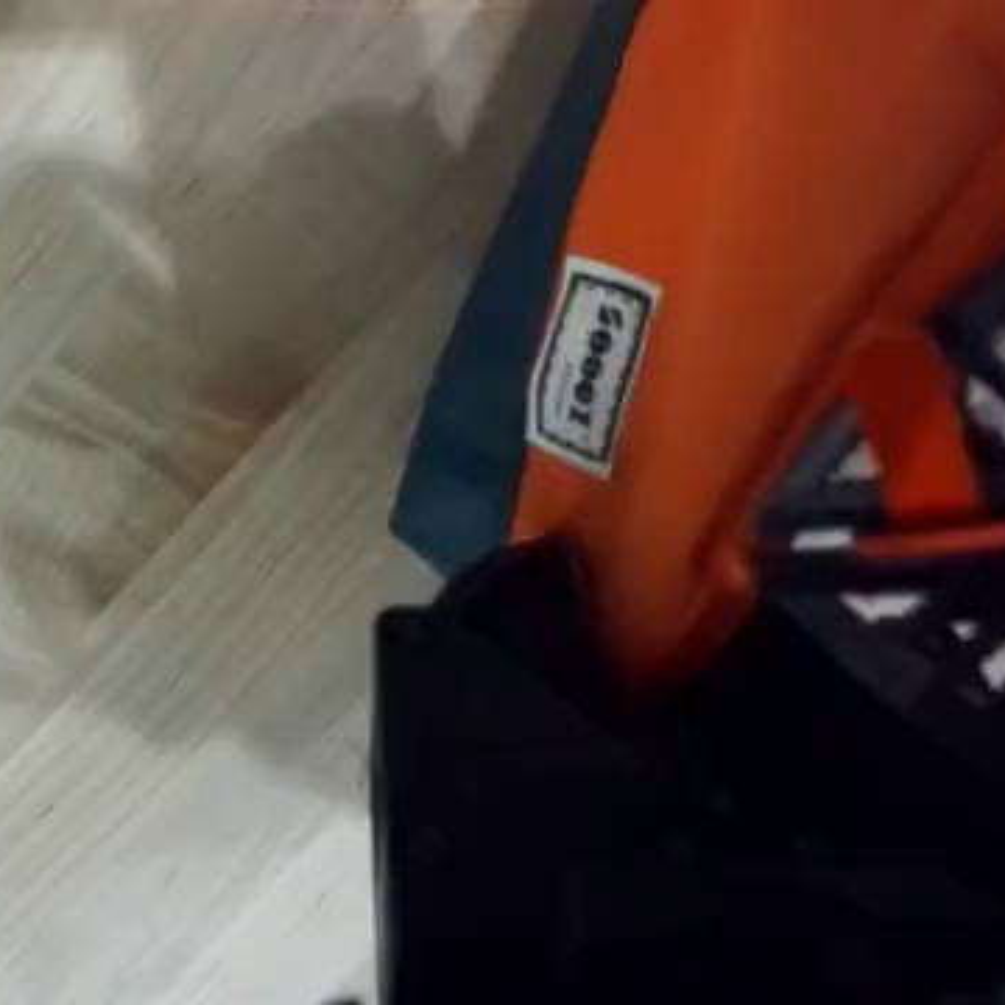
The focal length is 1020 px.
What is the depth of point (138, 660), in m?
0.25
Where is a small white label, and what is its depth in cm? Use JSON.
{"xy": [584, 367], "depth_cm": 17.8}
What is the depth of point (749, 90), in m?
0.16
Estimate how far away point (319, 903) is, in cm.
29.1
